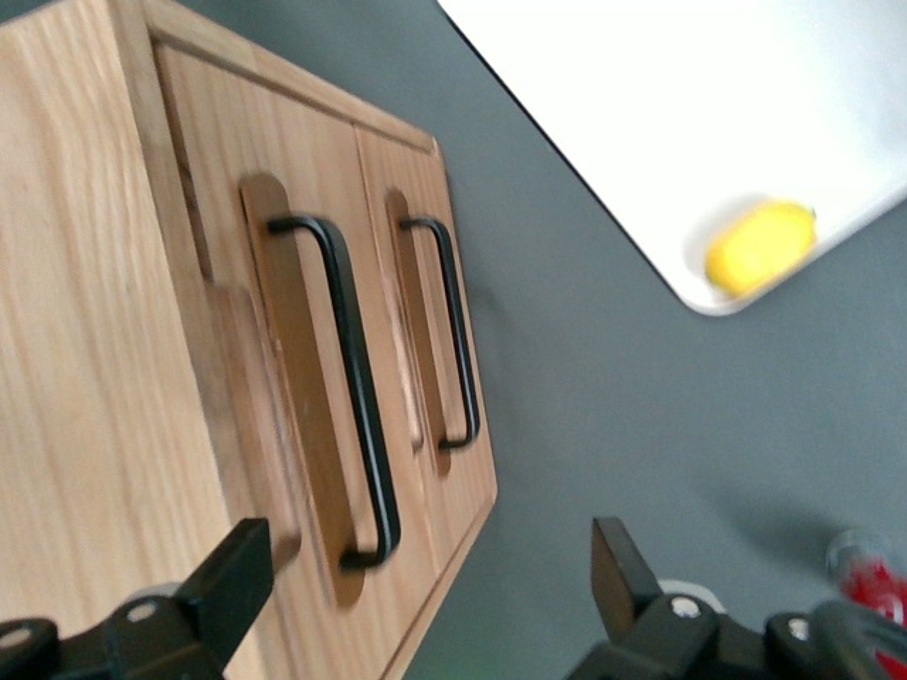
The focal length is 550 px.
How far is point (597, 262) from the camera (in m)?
0.469
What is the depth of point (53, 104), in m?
0.189
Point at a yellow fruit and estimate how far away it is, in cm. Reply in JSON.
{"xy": [760, 244], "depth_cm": 38.7}
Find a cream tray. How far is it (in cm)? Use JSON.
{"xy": [680, 85], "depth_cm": 42.1}
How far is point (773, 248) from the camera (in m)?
0.384
